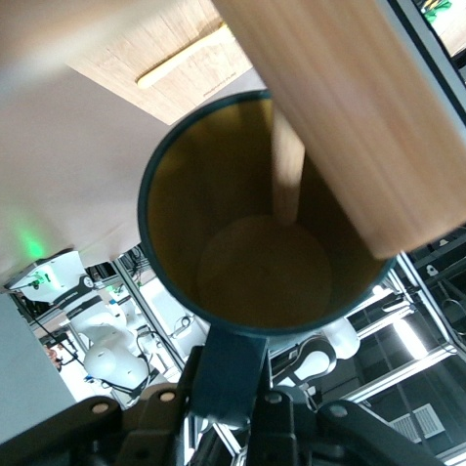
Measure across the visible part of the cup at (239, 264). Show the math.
Real size ~ 7.2 cm
Edge pixels: (155, 149), (292, 336)
Apparent size = sqrt((292 - 155)**2 + (336 - 149)**2) = 232 px
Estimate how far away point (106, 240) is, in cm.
138.8
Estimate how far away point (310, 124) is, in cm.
7.3
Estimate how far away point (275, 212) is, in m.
0.158
